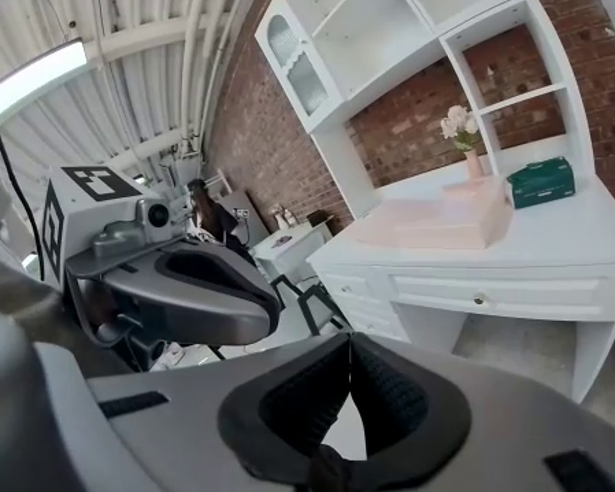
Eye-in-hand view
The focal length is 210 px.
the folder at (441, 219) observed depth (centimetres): 41
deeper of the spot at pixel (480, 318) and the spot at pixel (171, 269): spot at pixel (480, 318)
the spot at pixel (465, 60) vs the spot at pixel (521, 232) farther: spot at pixel (465, 60)
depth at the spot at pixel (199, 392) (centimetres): 6
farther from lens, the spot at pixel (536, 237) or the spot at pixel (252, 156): spot at pixel (252, 156)
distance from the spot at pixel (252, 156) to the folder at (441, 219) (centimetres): 225
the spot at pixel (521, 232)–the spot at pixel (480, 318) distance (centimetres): 90
